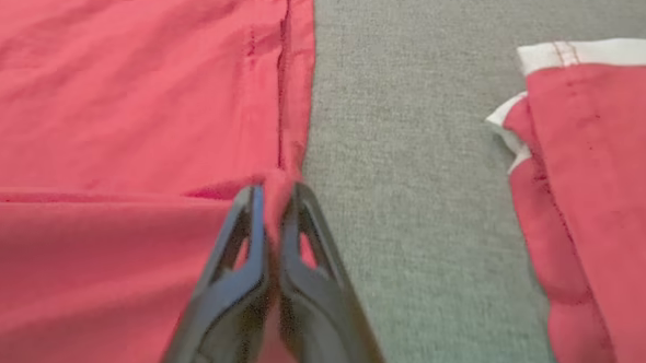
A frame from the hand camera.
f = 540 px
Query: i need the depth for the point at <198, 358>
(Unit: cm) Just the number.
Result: 6.7
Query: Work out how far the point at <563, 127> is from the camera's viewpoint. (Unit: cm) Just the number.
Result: 16.8
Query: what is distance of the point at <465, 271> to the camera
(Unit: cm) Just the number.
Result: 16.5
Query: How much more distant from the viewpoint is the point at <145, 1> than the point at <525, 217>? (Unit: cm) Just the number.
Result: 8.5
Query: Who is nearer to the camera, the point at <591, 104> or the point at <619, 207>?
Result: point at <619, 207>
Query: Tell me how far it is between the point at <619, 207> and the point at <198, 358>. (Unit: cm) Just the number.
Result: 12.1
